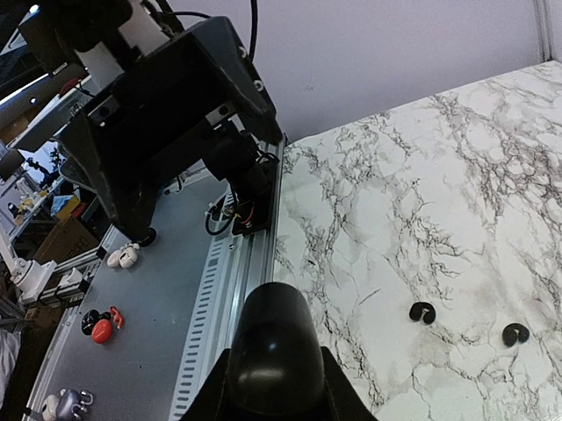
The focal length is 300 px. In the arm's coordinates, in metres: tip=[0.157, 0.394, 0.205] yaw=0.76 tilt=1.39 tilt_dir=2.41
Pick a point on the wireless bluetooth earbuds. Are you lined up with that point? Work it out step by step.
Wireless bluetooth earbuds: pixel (421, 310)
Spot straight below the gripper: (276, 361)
Gap right in the picture ≈ 0.072 m
Gap up in the picture ≈ 0.101 m
Picture right, in the arm's axes = (cos(yaw), sin(yaw)) = (cos(0.76), sin(0.76)) = (0.725, 0.689)
Picture up, in the arm's axes = (-sin(yaw), cos(yaw)) = (-0.689, 0.725)
Move = gap right × picture right + gap up × picture up = 0.072 × (0.725, 0.689) + 0.101 × (-0.689, 0.725) = (-0.017, 0.123) m
Target = tip + move = (0.157, 0.394) + (-0.017, 0.123) = (0.140, 0.517) m
Distance to move = √((-0.017)² + 0.123²) = 0.124 m
Lined up (within 0.02 m)? 0.124 ≥ 0.02, so no
